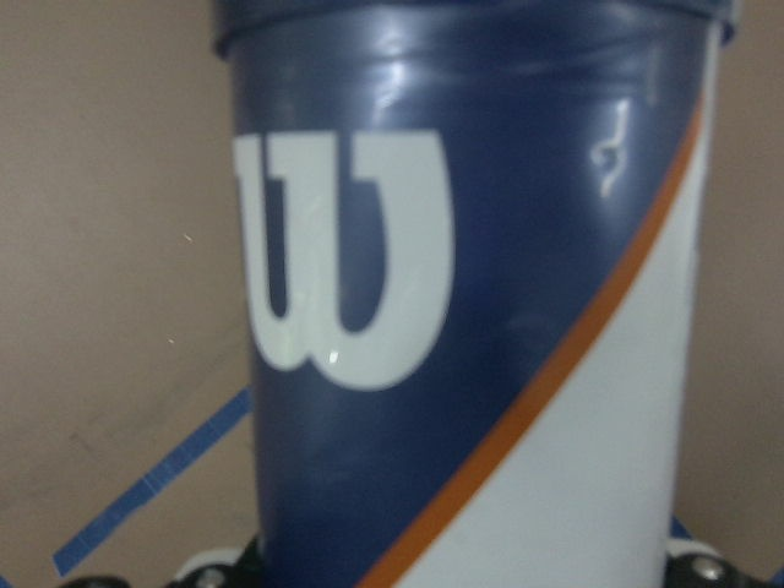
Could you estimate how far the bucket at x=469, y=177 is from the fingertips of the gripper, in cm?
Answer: Around 11.3 centimeters, I'd say.
